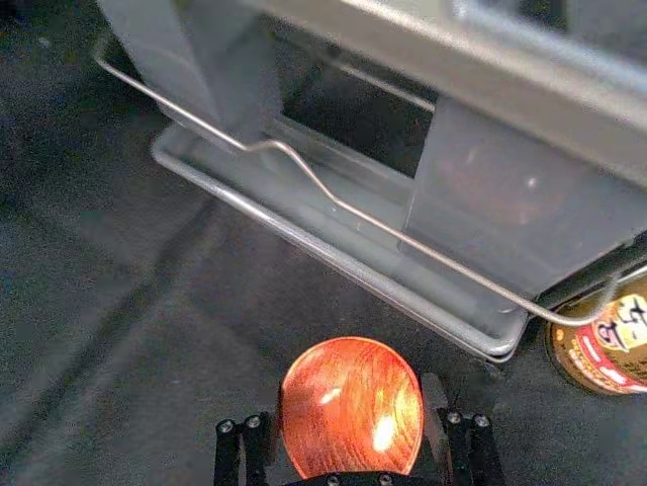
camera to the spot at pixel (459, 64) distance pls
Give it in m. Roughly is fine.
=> 0.08m, roughly.
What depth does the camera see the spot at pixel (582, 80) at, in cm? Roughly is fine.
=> Somewhere near 7cm.
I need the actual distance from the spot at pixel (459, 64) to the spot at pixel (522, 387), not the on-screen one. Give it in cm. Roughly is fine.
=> approx 18cm
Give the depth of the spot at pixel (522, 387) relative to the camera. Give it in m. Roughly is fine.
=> Roughly 0.20m.
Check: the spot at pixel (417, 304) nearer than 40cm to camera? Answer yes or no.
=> Yes.
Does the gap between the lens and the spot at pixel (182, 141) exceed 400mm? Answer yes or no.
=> No.
